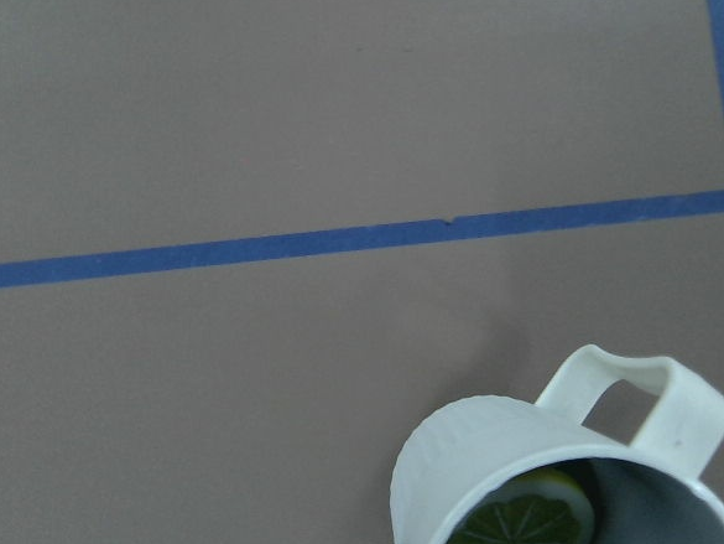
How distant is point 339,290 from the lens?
0.241m

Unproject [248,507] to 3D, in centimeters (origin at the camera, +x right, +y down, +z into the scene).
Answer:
(-4.6, 9.5, 23.2)

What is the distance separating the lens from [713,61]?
0.256 metres

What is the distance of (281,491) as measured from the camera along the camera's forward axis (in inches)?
9.16

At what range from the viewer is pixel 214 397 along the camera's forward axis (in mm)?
235

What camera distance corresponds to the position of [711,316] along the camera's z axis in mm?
246

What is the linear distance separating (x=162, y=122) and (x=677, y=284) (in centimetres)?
23.1

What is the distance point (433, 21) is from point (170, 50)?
0.115m

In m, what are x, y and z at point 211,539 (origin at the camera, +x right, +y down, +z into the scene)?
(-0.060, 0.107, 0.230)

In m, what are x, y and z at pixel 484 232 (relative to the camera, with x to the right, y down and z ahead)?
(0.053, -0.017, 0.246)

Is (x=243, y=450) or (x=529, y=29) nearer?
(x=243, y=450)

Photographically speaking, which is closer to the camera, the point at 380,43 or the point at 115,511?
the point at 115,511

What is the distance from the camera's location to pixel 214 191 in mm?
243

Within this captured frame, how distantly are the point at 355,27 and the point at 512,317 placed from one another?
14.3 cm

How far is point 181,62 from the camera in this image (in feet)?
0.812

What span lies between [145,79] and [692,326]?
25.7cm

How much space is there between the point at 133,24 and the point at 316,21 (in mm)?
78

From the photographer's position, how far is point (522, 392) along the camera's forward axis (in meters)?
0.240

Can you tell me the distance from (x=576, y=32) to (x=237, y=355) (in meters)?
0.204

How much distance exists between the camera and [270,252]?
24.2cm

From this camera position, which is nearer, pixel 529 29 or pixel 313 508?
pixel 313 508
